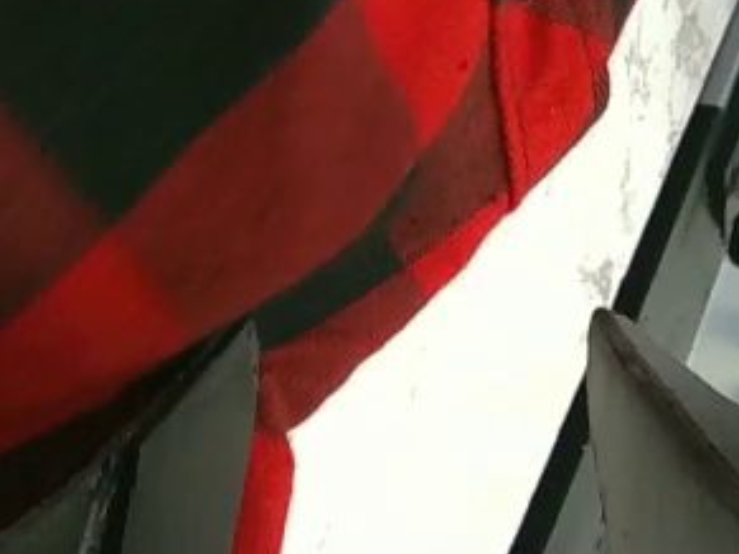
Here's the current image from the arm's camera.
### How do the spot at column 737, row 158 and the spot at column 166, row 13 compare, which is closer to the camera? Tell me briefly.
That would be the spot at column 166, row 13.

### Depth estimate for the spot at column 79, row 392, please. No need to be exact. Tell me briefly.
Looks like 0.11 meters.

### Find the real distance, not the image one, between the spot at column 166, row 13 and the spot at column 79, row 392. No need to be exact. Tell me briefly.
Around 0.04 meters, point to point.

### The spot at column 468, row 402: how much farther than the spot at column 298, row 321? No need to be exact. Tell me briefly.
About 0.10 meters further away.

### What's the depth to the spot at column 351, row 141? No need to be exact. Tell me briefly.
The camera is 0.13 meters from the spot at column 351, row 141.

### Tell me how far into the scene the spot at column 659, row 468 sits, measured from the camera. No need to be exact. Tell me briefly.
Maybe 0.10 meters.

### Estimate the real-world distance between the spot at column 351, row 141 and the spot at column 298, row 321. No need to be exact. Tell me briefly.
I'd say 0.04 meters.

